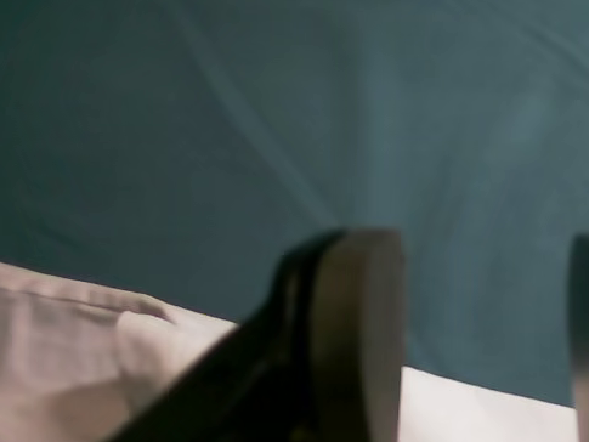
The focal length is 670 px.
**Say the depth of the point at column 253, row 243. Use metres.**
Around 0.326 m.

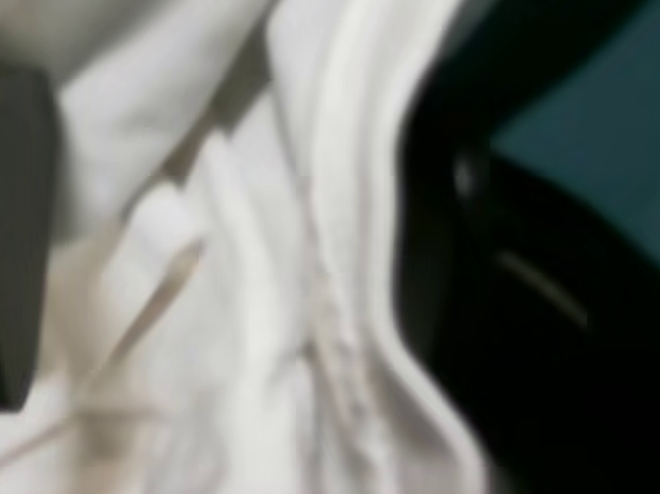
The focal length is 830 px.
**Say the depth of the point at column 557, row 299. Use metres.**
Around 0.073 m.

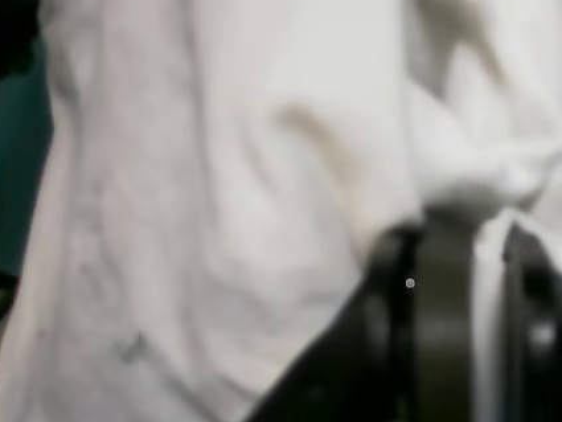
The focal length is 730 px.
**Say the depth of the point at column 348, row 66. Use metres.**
Around 0.120 m.

